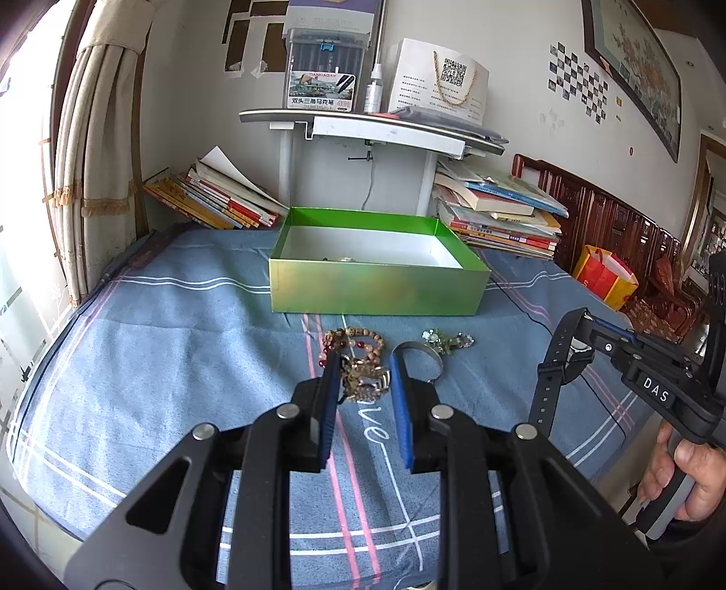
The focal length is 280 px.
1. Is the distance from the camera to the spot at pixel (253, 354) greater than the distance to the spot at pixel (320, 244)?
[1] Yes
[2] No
2
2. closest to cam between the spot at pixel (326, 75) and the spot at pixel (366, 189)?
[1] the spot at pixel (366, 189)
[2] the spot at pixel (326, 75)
2
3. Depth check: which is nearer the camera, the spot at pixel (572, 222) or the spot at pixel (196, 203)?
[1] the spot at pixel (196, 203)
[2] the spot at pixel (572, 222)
1
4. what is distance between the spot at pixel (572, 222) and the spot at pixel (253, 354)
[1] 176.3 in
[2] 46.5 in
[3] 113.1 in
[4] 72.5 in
2
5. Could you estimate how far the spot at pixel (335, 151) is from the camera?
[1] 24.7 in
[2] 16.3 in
1
